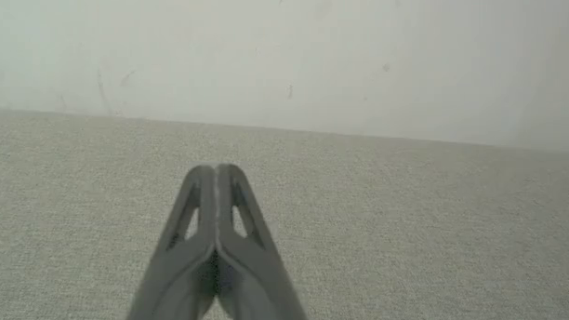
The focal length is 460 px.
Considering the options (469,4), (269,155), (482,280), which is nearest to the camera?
(482,280)

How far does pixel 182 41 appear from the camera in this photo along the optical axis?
58.2 centimetres

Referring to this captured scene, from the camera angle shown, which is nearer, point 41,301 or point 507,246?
point 41,301

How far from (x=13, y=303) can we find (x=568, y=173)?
48.4 centimetres

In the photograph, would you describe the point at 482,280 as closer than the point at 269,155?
Yes

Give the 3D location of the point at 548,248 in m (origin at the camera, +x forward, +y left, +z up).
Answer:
(0.353, -0.186, -0.062)

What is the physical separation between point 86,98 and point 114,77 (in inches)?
2.13

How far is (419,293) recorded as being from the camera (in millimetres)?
295

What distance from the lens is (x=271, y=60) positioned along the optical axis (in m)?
0.610

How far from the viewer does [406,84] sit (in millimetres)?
651

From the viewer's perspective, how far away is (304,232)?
0.328 m

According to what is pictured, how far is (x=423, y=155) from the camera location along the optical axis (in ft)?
1.501

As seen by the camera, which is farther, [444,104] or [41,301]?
[444,104]

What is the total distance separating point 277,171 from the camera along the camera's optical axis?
40.0 cm

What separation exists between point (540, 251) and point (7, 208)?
37.5cm

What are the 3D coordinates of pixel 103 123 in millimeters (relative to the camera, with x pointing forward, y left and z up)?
(459, 189, 38)

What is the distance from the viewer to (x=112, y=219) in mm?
310

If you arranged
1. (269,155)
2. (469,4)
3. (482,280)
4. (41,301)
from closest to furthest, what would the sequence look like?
(41,301), (482,280), (269,155), (469,4)

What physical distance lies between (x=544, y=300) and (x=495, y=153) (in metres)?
0.211

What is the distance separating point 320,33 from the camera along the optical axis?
1.957ft

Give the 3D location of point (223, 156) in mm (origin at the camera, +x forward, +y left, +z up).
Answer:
(416, 56, 3)

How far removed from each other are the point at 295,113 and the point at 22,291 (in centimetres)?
46.1

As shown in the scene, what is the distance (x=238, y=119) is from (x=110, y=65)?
0.193 meters
